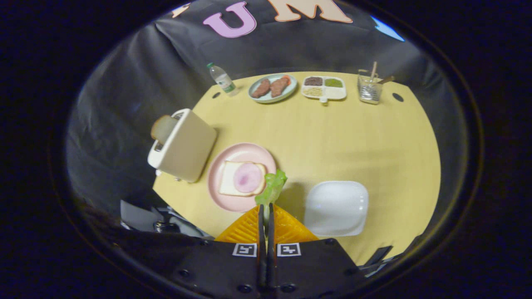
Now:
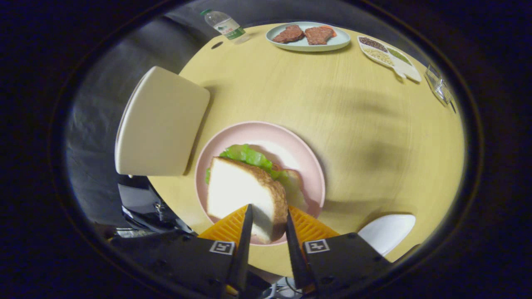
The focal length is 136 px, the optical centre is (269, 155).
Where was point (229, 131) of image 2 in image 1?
[230, 149]
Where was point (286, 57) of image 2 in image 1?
[259, 108]
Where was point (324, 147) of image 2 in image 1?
[277, 152]
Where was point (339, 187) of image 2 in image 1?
[288, 170]
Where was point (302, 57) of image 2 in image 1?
[267, 107]
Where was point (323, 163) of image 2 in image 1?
[278, 160]
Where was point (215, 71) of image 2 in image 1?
[218, 118]
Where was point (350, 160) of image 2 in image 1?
[292, 156]
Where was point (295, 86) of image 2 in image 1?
[263, 125]
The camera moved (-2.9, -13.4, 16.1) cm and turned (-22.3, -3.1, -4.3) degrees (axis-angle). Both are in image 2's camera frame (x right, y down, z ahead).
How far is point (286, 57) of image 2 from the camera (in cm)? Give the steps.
Same point in image 1: (259, 108)
Lens distortion: too large to triangulate
Depth by eye: about 21.3 cm
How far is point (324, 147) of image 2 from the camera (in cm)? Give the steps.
Same point in image 1: (277, 152)
Lens distortion: small
With the camera's turn undone = (277, 152) rotated by (22.3, 3.1, 4.3) degrees = (288, 97)
Parallax in y = 97 - 147 = -50 px
Pixels from centre = 97 - 155 = -58 px
Depth = (focal length * move down - pixels from centre * move ahead) / parallax = (136 * (-13.4) - (-58) * 16.1) / (-50) = (-1822.4 - (-933.8)) / (-50) = -888.6 / (-50) = 17.8 cm
